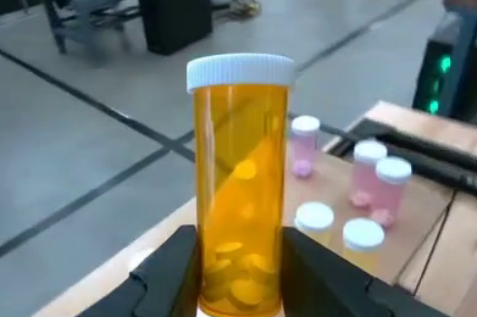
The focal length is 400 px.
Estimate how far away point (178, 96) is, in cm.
263.6
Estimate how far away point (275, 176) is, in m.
0.09
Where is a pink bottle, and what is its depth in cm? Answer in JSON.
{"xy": [370, 150], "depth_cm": 33.7}
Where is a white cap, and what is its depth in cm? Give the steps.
Position in the image: (228, 68)
Endpoints: (187, 75), (294, 67)
Size in the image = sqrt((294 - 187)^2 + (75 - 67)^2) = 107 px
True size ≈ 2.5 cm
Depth = focal length * true size / size in the image = 400 * 2.5 / 107 = 9.3 cm
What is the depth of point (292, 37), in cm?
320.0
